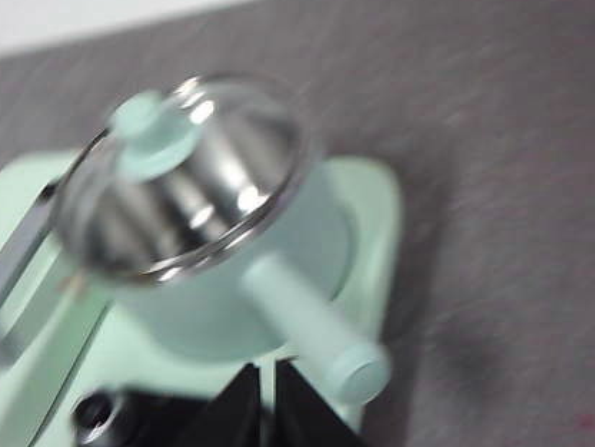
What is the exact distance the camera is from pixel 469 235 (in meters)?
0.439

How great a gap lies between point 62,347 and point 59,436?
54 millimetres

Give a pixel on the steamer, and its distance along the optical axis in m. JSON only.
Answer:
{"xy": [238, 281], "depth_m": 0.315}

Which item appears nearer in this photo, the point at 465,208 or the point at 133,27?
the point at 465,208

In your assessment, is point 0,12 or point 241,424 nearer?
point 241,424

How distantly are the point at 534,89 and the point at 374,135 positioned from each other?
0.126 metres

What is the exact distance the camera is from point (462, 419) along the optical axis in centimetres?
35.8

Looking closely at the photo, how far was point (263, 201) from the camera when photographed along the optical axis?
30.8cm

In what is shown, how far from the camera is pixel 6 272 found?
0.381m

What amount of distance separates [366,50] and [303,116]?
0.316m

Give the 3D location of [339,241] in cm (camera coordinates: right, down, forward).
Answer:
(2.4, 1.0, 37.2)

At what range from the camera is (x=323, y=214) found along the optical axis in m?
0.349

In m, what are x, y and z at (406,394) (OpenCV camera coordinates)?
(0.063, 0.099, 0.378)

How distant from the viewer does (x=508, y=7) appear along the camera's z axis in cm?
59.3

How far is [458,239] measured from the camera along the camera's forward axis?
43.9cm

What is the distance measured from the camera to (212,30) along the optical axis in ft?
2.553

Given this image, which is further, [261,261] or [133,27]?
[133,27]

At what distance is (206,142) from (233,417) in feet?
0.909
